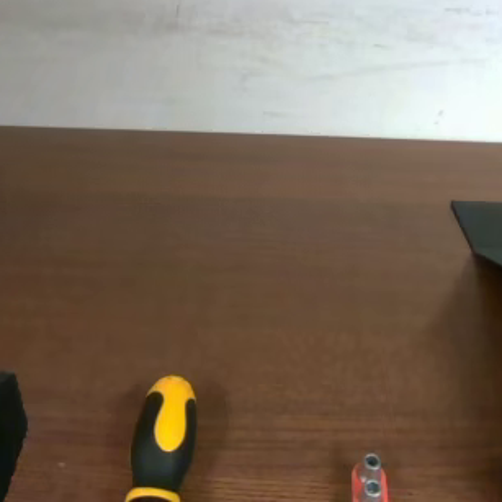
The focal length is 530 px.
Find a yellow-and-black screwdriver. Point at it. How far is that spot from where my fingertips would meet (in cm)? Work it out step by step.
Where the fingertips would meet: at (273, 396), depth ≈ 9.5 cm
Yellow-and-black screwdriver: at (165, 429), depth ≈ 24.8 cm
Ahead = object depth - fingertip depth = 24.8 - 9.5 = 15.3 cm
Right of the fingertips ≈ -5.2 cm
Down from the fingertips ≈ 7.0 cm
Total distance = √(ahead² + right² + down²) = √(15.3² + (-5.2)² + 7.0²) = 17.6 cm
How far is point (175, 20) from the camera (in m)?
0.569
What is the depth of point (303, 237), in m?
0.443
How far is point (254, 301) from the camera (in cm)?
37.5
